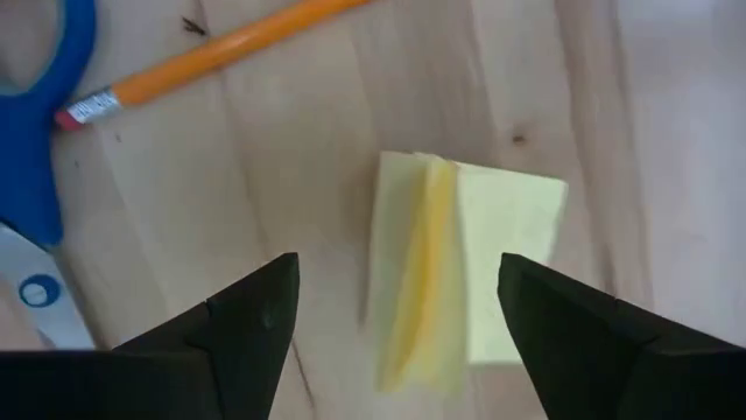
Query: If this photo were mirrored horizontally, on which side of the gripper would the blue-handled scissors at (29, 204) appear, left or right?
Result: right
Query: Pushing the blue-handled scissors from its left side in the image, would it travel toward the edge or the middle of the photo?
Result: the middle
